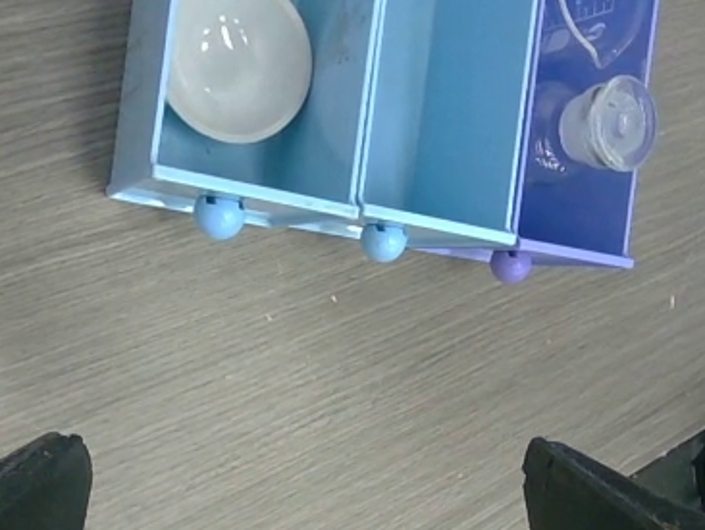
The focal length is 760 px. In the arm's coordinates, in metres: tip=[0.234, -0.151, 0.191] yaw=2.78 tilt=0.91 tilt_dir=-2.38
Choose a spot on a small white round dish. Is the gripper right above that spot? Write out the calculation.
Small white round dish: at (239, 60)
Going straight down, the gripper lands at: (91, 367)
Gap right in the image ≈ 0.053 m
Gap up in the image ≈ 0.122 m
Image right, in the arm's axes = (cos(yaw), sin(yaw)) = (cos(2.78), sin(2.78)) = (-0.935, 0.354)
Image up, in the arm's axes = (-sin(yaw), cos(yaw)) = (-0.354, -0.935)
Move = gap right × image right + gap up × image up = 0.053 × (-0.935, 0.354) + 0.122 × (-0.354, -0.935) = (-0.093, -0.095) m
New position = tip + move = (0.234, -0.151) + (-0.093, -0.095) = (0.141, -0.246) m
Length of the move = √((-0.093)² + (-0.095)²) = 0.133 m
Lined up (within 0.02 m)? 0.133 ≥ 0.02, so no
